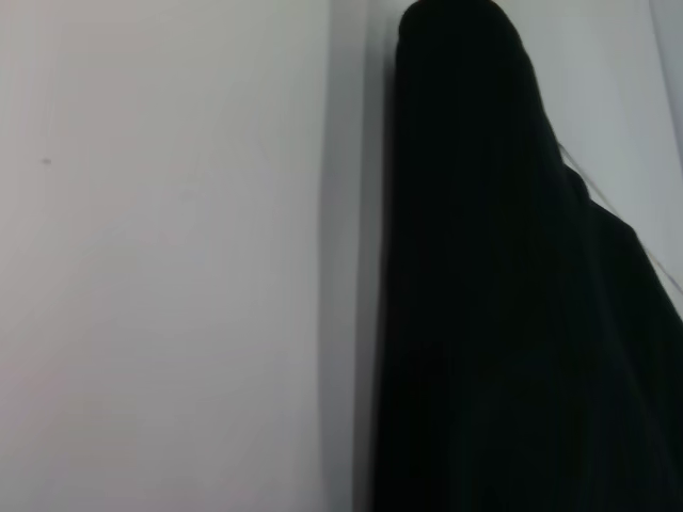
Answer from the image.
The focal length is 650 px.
The spot at (131, 228) is how far from the spot at (97, 336) in cm? No need to be exact.
Best guess: 3 cm.
Can you see whether the spot at (427, 68) or the spot at (97, 336) is farther from the camera?
The spot at (427, 68) is further away.
For this image, is the spot at (131, 228) less than 20 cm away from the camera?
Yes.
Has the spot at (412, 56) got more than 13 cm of space between it and the camera?
Yes.
Checking: how far is the spot at (412, 56) from the spot at (106, 158) in cm? No need to be exact.
15 cm
How far back from the lens is the spot at (667, 60) in cm? No need to be exact.
Depth: 84 cm.
In terms of distance to the camera, which is greater: the spot at (106, 158) or the spot at (407, 42)?
Looks like the spot at (407, 42).
distance from the spot at (667, 60) to the spot at (407, 42) in cm? No need to be exact.
Looks like 72 cm.
